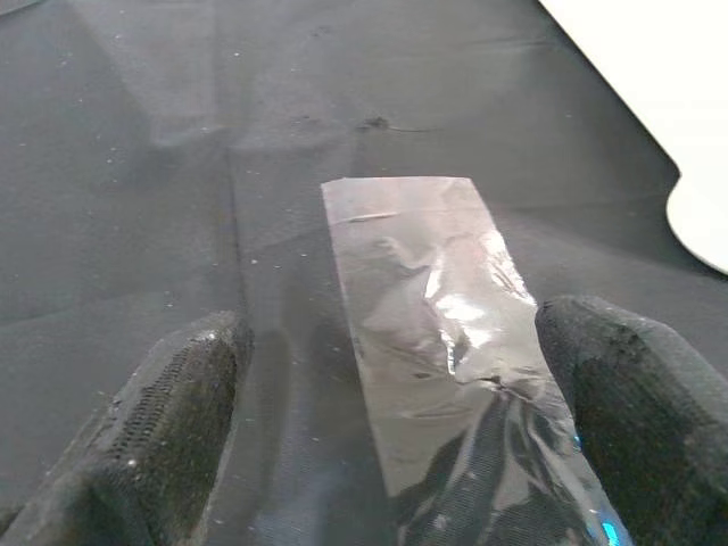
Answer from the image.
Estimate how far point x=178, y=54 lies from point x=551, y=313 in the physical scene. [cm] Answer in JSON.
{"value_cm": 24.6}
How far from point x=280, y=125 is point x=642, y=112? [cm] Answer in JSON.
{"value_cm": 17.5}
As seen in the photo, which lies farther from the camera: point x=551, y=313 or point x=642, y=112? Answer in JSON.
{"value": "point x=642, y=112"}
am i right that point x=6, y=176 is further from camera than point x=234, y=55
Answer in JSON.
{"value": false}
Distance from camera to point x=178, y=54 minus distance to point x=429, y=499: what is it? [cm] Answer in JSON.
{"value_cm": 14.8}
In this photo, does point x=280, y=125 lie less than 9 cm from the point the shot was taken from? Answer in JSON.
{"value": false}
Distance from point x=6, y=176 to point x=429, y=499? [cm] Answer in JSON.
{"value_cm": 19.8}
